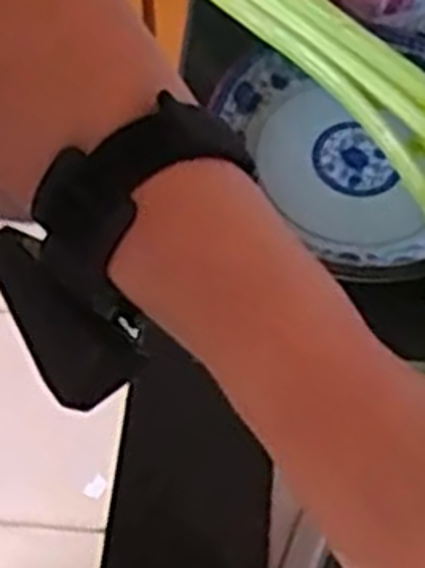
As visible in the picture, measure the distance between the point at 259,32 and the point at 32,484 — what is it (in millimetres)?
951

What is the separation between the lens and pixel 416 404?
298mm

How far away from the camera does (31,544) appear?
1443mm

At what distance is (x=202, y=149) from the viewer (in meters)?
0.335

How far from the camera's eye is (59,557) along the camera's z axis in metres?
1.437

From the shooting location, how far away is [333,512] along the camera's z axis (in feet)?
0.975

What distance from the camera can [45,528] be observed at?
4.779ft

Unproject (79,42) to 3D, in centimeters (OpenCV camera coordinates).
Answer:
(-4.6, -8.3, 35.0)

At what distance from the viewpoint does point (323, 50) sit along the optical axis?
67.2 centimetres

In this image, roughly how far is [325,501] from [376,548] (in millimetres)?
19

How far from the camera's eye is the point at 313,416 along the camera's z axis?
0.298 meters

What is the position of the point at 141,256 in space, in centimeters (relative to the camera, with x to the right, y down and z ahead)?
(-2.2, -0.9, 33.1)

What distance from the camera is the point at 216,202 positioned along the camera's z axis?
329mm

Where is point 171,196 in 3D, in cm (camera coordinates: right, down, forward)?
(-1.3, -2.8, 32.6)
